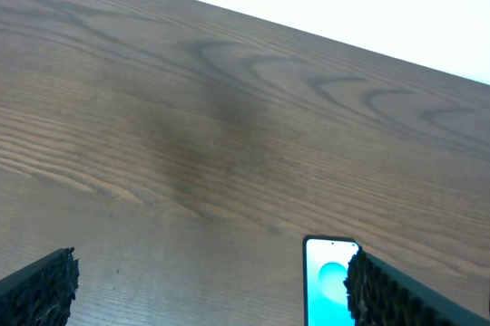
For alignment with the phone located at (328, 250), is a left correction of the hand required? No.
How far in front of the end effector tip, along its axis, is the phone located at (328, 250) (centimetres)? 21.8
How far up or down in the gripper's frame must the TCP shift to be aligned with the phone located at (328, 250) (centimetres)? down by 19.3
